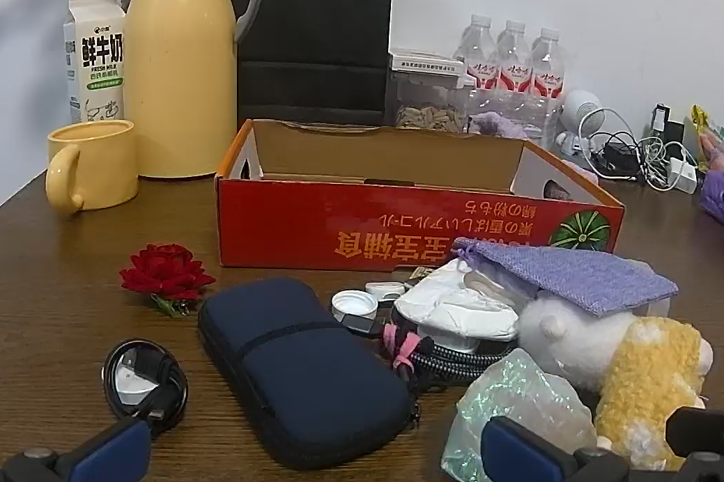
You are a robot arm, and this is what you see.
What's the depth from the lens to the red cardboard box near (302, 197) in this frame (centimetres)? About 37.0 centimetres.
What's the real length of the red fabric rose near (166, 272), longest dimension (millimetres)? About 58 millimetres.
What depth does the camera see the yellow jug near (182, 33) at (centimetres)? About 51.5 centimetres.
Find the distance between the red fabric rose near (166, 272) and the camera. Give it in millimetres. About 333 millimetres.
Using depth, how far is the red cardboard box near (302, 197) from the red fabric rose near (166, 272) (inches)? About 4.4 inches.
